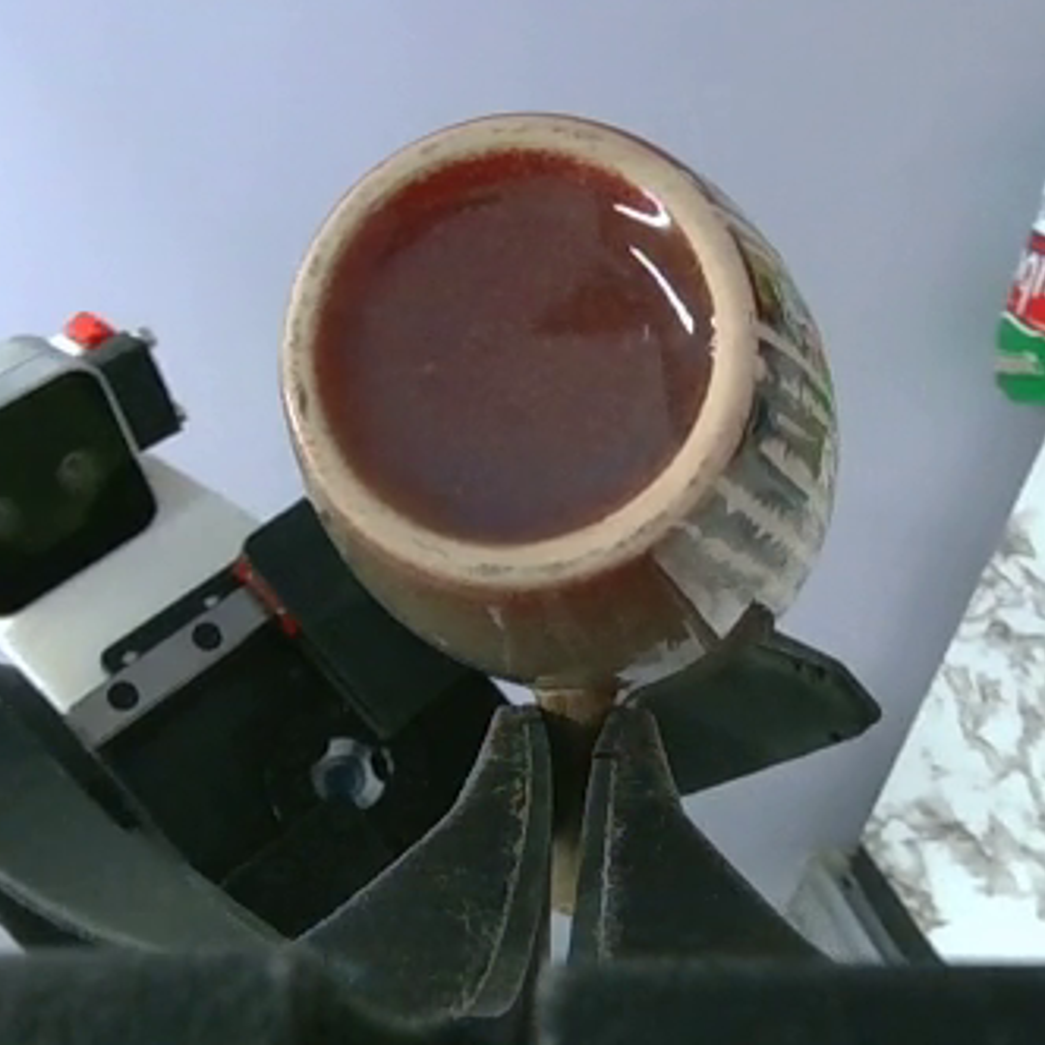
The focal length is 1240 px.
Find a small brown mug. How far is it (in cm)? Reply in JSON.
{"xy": [555, 382], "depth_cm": 10.0}
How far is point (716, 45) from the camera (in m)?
0.67
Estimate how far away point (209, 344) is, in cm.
66.7
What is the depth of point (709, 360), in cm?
9.7
